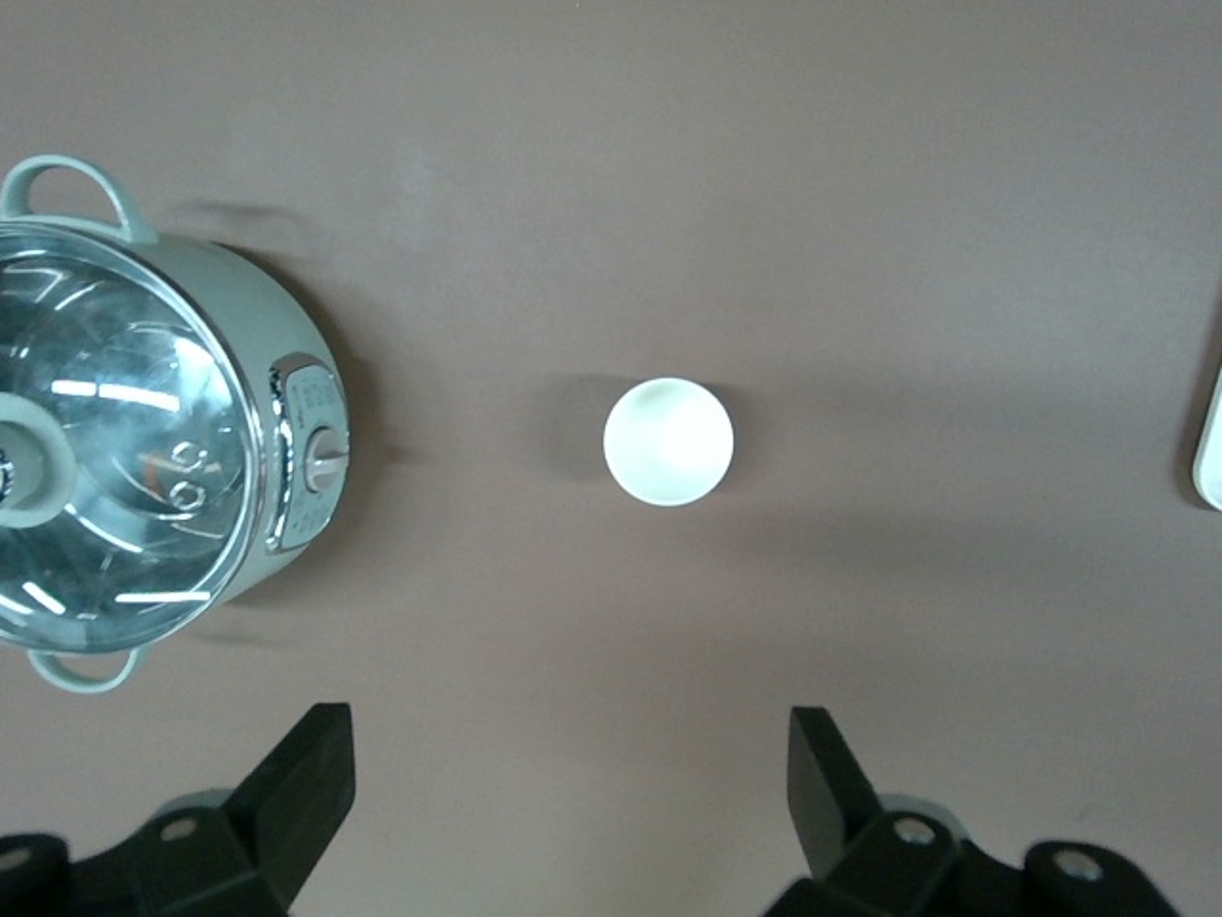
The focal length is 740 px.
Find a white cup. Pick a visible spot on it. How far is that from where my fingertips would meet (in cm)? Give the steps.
Where the fingertips would meet: at (570, 746), depth ≈ 16.4 cm
White cup: at (667, 442), depth ≈ 46.2 cm
Forward = object depth - fingertip depth = 46.2 - 16.4 = 29.8 cm
Right of the fingertips ≈ 4.2 cm
Down from the fingertips ≈ -7.8 cm
Straight-line distance = sqrt(forward^2 + right^2 + down^2) = sqrt(29.8^2 + 4.2^2 + (-7.8)^2) = 31.1 cm
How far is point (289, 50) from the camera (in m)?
0.483
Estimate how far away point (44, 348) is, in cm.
44.1
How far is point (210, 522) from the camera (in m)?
0.470
